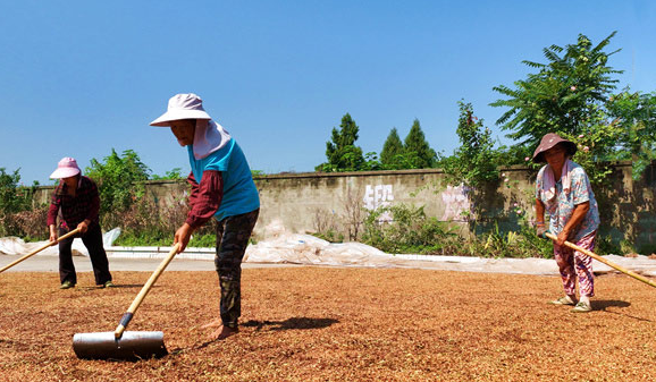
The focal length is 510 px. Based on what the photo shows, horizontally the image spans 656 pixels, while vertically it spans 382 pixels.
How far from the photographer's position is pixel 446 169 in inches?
427

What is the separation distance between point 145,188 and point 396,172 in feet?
23.3

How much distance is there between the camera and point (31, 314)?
13.6ft

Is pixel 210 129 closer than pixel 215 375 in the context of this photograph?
No

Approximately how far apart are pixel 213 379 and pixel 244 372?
0.16 meters

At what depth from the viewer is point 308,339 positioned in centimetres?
318

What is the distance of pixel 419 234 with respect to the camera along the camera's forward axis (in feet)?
35.7

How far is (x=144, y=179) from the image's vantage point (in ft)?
47.9

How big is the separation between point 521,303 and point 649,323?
3.65 ft

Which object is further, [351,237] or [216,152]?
[351,237]

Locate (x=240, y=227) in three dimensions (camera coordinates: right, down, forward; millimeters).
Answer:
(-573, 241, 3377)

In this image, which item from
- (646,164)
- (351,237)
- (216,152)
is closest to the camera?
(216,152)

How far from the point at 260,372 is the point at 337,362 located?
412 mm

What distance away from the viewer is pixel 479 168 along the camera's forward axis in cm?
1039

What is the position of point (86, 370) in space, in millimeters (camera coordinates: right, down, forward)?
(-1221, 913, 2627)

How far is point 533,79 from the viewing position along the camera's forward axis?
10.2m

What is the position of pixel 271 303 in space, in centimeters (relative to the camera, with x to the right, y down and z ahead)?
(-51, 104, 470)

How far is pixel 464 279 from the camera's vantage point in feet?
21.7

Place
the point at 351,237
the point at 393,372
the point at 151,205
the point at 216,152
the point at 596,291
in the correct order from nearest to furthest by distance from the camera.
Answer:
the point at 393,372 → the point at 216,152 → the point at 596,291 → the point at 351,237 → the point at 151,205

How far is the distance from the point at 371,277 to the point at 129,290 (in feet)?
10.2

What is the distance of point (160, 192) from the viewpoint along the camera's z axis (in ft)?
46.5

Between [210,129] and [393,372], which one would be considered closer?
[393,372]

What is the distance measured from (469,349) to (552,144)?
207 centimetres
